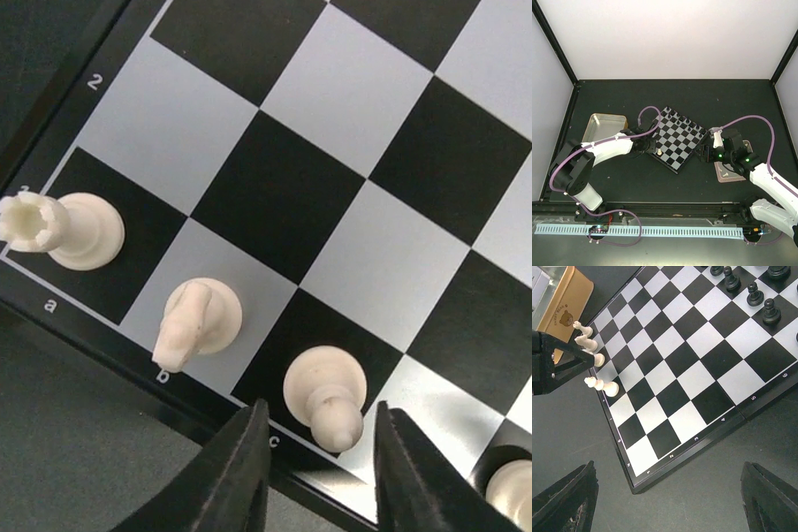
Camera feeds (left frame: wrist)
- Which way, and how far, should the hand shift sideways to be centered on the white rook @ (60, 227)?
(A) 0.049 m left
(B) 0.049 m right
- A
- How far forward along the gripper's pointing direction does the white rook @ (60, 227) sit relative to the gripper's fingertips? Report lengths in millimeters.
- 7 mm
